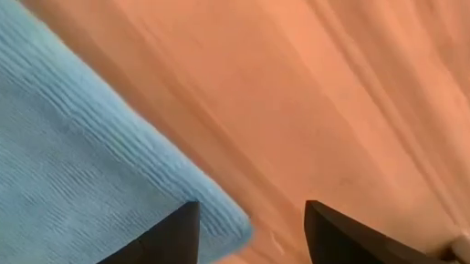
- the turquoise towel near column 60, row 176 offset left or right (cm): 8 to the left
